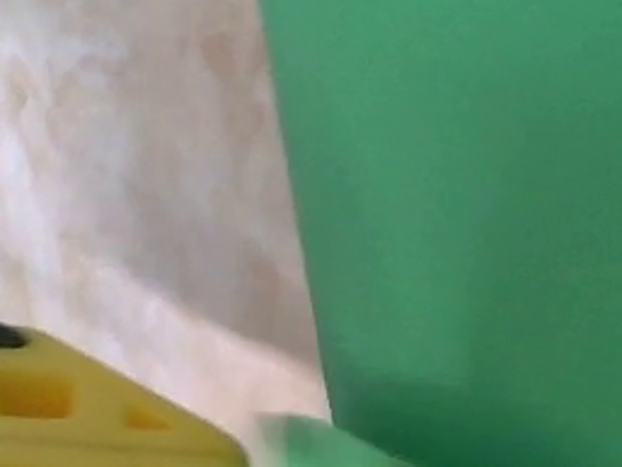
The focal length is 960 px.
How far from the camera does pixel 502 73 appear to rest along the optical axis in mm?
110

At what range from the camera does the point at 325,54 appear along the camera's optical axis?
13.8cm

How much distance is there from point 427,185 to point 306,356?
4.4 centimetres

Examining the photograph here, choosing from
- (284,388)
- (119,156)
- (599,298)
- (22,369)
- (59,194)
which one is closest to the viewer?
(599,298)

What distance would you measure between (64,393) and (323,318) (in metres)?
0.042

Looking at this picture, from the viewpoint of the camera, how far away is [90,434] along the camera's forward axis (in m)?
0.118

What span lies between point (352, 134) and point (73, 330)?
0.405ft

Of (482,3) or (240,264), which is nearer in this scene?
(482,3)

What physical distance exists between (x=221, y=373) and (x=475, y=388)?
6.8cm

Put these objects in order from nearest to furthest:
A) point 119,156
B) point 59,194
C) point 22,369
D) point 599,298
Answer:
point 599,298, point 22,369, point 119,156, point 59,194

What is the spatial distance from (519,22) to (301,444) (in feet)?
0.281

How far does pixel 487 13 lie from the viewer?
11.0 cm

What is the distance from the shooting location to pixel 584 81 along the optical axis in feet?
0.329

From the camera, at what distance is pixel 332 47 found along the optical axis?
0.446 feet

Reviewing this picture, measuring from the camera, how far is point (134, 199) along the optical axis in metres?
0.197

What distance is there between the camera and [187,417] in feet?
0.412

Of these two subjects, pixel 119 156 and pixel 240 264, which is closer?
pixel 240 264

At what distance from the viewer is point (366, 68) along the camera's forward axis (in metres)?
0.130

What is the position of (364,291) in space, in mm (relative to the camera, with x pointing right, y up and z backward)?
(8, -8, -140)

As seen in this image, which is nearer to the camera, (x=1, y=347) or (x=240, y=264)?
(x=1, y=347)

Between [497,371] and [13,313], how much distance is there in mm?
182

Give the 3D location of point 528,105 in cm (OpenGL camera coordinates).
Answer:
(2.5, 1.5, -10.7)

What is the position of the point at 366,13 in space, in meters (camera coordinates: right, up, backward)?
(0.008, 0.030, -0.128)
